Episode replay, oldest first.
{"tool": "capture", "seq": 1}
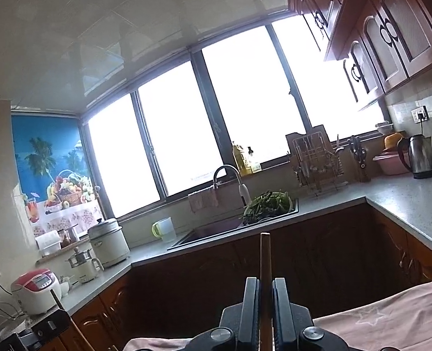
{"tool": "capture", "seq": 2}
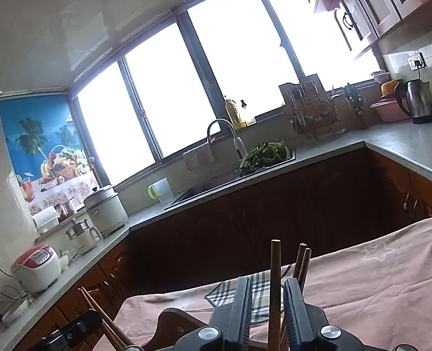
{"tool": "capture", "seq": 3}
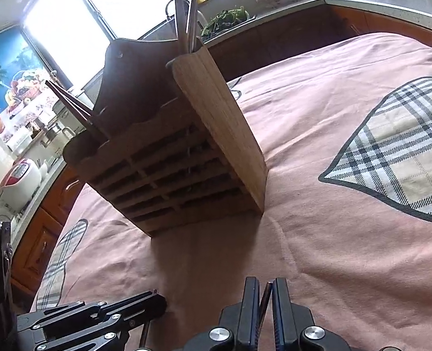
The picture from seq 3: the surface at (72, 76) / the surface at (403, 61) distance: 263.2 centimetres
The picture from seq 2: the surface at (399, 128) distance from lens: 98.8 centimetres
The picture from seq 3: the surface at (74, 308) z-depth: 16.7 centimetres
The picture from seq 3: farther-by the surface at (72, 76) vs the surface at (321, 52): 166.7 centimetres
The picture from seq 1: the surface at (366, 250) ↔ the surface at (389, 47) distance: 97.9 centimetres
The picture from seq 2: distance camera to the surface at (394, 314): 22.1 centimetres
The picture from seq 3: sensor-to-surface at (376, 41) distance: 34.7 centimetres
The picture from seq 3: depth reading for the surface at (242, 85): 46.4 centimetres
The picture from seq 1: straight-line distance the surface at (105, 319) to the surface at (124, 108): 186.9 centimetres
